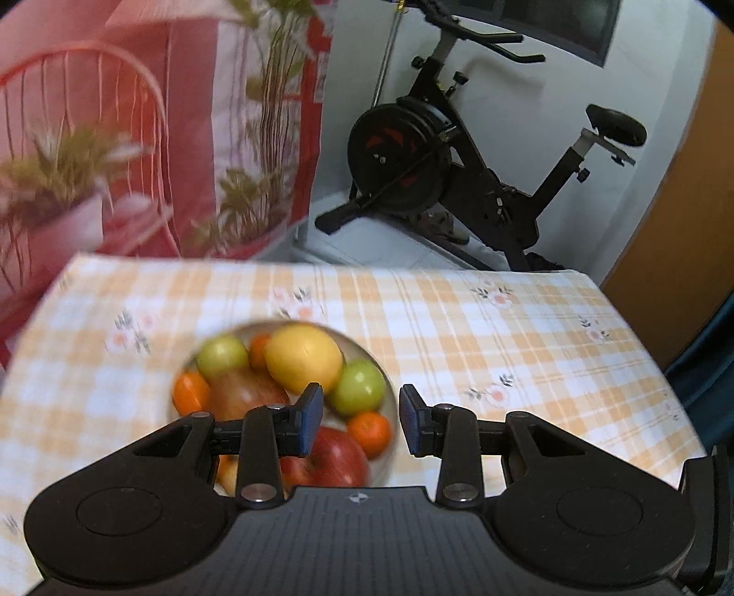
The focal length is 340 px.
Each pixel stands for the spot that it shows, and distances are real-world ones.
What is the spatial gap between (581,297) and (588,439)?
0.28m

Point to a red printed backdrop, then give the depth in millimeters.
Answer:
(160,137), 464 millimeters

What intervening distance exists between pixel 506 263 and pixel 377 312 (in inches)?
46.01

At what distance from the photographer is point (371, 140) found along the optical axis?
4.205 feet

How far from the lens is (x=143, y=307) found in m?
0.34

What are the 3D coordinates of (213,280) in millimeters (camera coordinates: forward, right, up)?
(391, -178, 37)

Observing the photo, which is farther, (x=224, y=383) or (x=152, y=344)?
(x=152, y=344)

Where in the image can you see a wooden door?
(678, 229)

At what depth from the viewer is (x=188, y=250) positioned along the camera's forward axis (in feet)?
2.20

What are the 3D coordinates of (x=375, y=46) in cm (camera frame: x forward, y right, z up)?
(117.3, 6.9, 115.8)

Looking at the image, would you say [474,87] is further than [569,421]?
Yes

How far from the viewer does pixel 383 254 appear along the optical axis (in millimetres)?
1350

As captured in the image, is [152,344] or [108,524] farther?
[152,344]

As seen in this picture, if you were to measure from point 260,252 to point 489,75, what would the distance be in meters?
1.16

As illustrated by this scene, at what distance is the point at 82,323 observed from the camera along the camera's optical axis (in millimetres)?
302

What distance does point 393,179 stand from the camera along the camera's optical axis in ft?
4.29

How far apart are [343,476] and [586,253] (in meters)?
1.46

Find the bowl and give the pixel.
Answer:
[362,345]

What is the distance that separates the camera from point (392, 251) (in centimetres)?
137.4

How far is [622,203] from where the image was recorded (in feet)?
3.30

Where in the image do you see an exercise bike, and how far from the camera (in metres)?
(458,160), 1.180 metres
